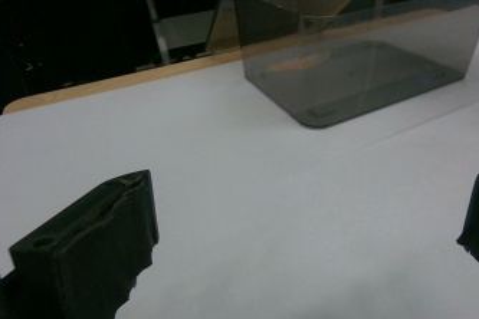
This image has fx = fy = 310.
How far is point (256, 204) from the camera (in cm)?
22.4
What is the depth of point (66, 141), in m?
0.297
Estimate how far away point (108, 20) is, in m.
1.434
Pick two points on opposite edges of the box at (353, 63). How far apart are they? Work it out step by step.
True size: about 25.2 cm
Edges: (243, 63), (468, 63)
Apparent size = 468 - 243 = 225 px
